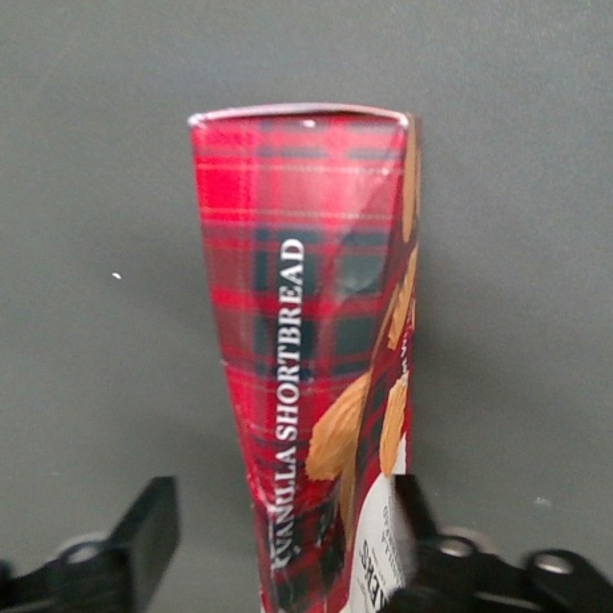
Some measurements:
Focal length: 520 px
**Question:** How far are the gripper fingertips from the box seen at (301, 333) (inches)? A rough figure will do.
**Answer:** The box seen at (301, 333) is 3 in away.

